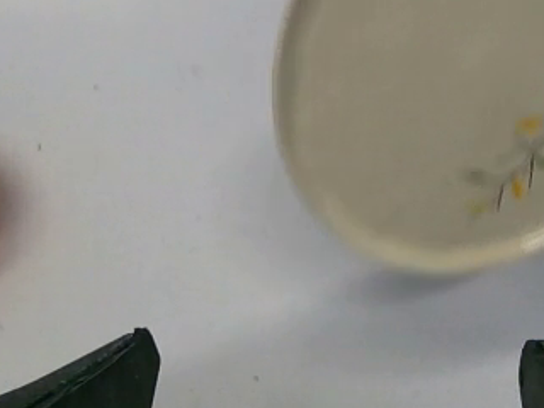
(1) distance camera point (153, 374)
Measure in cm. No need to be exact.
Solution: 15 centimetres
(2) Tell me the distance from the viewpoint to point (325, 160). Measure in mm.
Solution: 283 millimetres
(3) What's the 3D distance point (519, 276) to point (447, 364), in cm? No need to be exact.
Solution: 11 centimetres
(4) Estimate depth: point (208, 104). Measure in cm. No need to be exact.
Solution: 56 centimetres
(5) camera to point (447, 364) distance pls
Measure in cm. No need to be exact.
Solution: 45 centimetres
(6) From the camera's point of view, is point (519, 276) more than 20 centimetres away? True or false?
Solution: True
